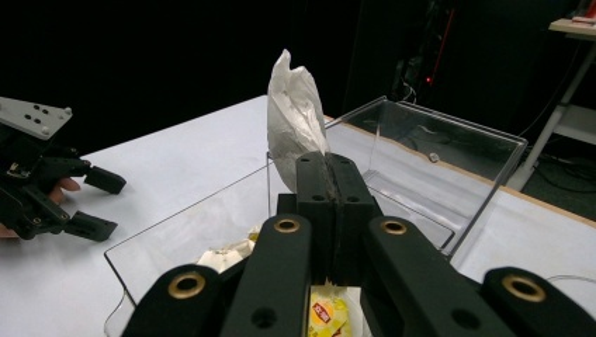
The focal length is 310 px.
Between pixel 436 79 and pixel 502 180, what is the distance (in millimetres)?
1815

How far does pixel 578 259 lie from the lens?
0.311 meters

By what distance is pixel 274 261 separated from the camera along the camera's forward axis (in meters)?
0.061

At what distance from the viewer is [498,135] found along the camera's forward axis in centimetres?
29.3

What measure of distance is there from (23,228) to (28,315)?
7.2 cm

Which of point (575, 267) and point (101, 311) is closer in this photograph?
point (101, 311)

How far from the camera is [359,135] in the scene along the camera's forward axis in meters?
0.359

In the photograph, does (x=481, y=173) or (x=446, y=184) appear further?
(x=446, y=184)

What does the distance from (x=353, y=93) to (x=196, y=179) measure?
1.267m

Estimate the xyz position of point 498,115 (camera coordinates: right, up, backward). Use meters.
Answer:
(0.973, 0.258, -1.461)

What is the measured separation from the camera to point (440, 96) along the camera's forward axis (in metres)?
1.816

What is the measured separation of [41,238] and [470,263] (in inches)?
17.46

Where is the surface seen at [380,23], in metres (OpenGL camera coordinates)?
(0.362, 0.635, -1.316)

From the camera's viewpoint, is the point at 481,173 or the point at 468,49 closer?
the point at 481,173

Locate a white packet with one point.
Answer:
(295,124)

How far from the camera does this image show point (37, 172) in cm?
30.5

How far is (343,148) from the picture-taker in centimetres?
34.5

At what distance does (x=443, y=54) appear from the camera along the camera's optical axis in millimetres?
1745

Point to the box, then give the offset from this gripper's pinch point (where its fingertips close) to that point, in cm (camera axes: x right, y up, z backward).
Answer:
(450, 150), offset (16.0, 2.9, -22.2)
